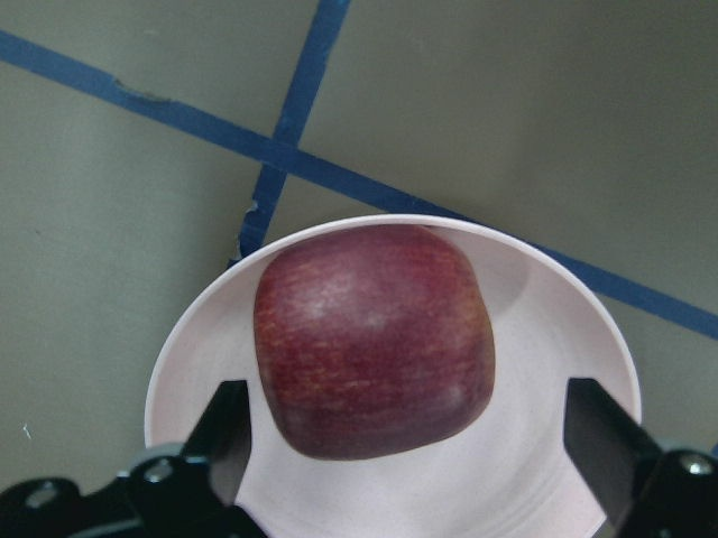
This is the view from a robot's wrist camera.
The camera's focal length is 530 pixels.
Q1. What planar nudge makes the fingers point straight at the dark red apple, in mm? Reply in plain English.
A1. Jog 9 mm left and 24 mm up.

Q2. To point directly at the wide pink plate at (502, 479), which way does the arm need to shift in the wrist camera view, upward or downward? Reply in plain English.
A2. Down, in the image.

Q3. how far forward must the claw go to be level with the wide pink plate
Answer in mm. Reply in plain English.
A3. 69 mm or so.

